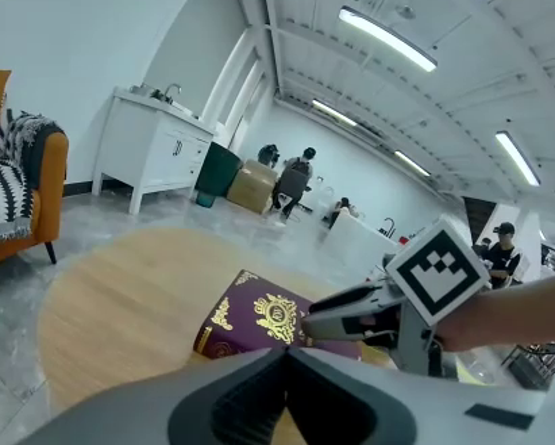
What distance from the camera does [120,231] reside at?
1.073 metres

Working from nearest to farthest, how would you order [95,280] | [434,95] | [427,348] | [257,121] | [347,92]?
[427,348]
[95,280]
[434,95]
[347,92]
[257,121]

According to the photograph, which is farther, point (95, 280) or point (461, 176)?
point (461, 176)

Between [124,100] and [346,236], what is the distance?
288.0 centimetres

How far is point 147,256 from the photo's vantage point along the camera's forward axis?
1.064ft

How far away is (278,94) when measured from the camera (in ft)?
16.307

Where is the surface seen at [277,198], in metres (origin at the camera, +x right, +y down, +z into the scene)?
(-0.002, -0.467, 3.896)

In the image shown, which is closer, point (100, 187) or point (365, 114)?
point (100, 187)

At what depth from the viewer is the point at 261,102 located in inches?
174.91

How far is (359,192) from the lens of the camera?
16.427 ft

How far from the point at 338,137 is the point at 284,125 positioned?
138.3cm

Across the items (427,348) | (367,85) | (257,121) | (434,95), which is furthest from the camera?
(257,121)

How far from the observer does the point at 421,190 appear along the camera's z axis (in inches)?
190.90

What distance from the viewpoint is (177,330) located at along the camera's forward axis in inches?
8.61

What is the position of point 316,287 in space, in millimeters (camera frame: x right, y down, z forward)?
(102, 169, 507)

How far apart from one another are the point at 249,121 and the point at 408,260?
497.0 cm

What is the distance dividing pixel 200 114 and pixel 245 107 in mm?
1388

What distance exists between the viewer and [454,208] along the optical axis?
479.1 cm

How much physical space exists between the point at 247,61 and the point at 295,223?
2941mm

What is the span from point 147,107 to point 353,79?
11.811ft

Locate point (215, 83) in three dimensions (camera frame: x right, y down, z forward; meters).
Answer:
(-0.899, -2.049, 2.679)

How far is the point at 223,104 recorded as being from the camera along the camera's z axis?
291.6 cm

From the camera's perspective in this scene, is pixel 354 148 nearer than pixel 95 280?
No
